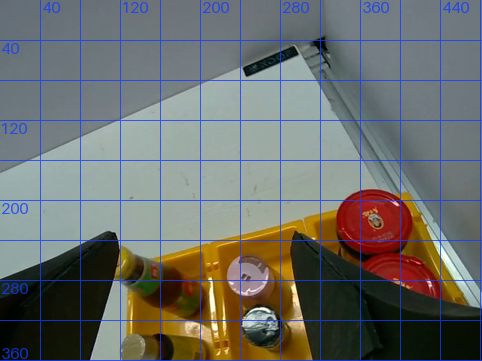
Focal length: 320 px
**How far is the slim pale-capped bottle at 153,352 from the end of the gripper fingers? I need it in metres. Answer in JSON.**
{"answer_m": 0.22}

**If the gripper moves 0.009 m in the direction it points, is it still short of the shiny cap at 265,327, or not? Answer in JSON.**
{"answer": true}

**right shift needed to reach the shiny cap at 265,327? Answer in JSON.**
{"answer": true}

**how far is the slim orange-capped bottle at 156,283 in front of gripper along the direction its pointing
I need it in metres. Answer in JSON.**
{"answer_m": 0.07}

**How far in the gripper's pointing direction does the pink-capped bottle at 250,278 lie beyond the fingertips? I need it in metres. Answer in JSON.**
{"answer_m": 0.07}

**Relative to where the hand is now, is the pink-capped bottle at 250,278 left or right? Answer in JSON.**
{"answer": "right"}

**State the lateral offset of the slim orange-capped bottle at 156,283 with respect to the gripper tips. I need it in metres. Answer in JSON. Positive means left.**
{"left_m": 0.06}

